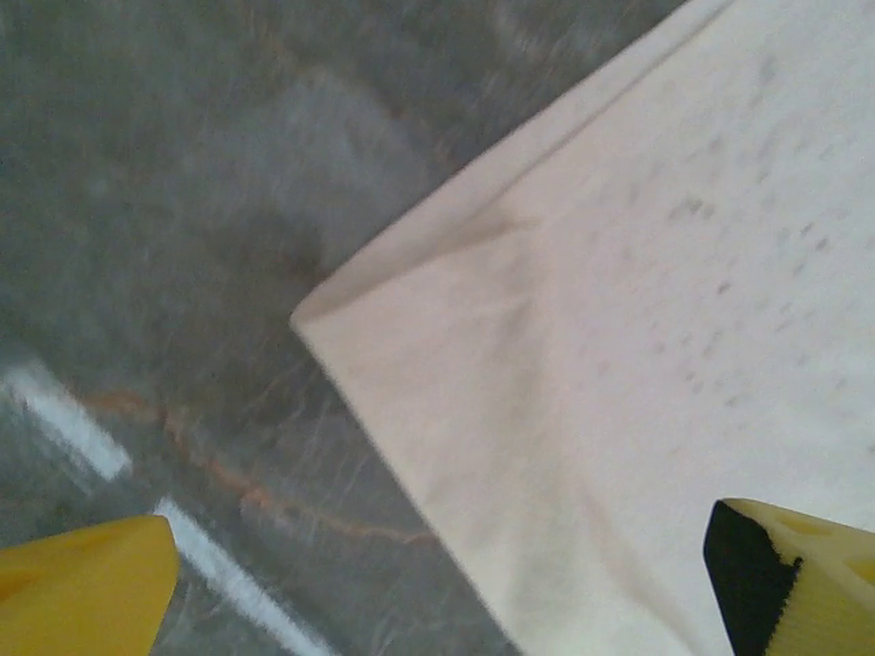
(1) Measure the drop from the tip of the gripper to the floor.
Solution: ~8.9cm
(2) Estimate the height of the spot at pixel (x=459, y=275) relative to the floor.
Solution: ~0.0cm
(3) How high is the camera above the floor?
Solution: ~17.3cm
